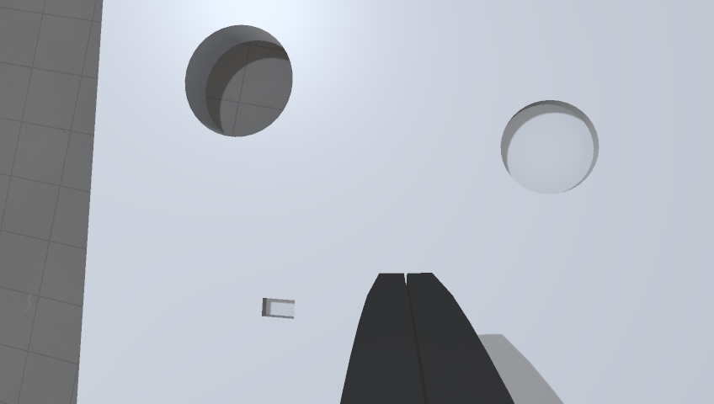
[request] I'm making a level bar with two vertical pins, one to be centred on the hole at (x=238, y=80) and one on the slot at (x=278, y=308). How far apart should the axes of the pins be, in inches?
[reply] Approx. 3 inches.
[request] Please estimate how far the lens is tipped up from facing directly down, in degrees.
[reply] Approx. 9 degrees.
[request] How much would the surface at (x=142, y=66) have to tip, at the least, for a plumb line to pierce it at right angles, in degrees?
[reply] Approx. 0 degrees.
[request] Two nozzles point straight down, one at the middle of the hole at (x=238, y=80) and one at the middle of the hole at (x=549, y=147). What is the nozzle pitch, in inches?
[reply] Approx. 4 inches.
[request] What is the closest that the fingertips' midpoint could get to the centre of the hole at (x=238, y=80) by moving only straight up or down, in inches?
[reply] Approx. 3 inches.
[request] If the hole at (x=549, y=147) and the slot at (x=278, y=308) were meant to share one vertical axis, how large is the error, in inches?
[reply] Approx. 3 inches.
